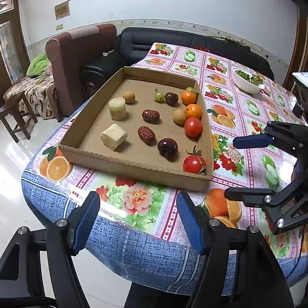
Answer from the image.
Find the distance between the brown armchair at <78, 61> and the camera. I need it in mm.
1050
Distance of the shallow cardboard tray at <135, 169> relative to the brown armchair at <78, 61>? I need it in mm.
1425
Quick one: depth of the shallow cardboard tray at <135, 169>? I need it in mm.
168
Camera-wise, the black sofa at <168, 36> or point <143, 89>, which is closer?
point <143, 89>
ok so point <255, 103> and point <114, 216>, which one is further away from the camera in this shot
point <255, 103>
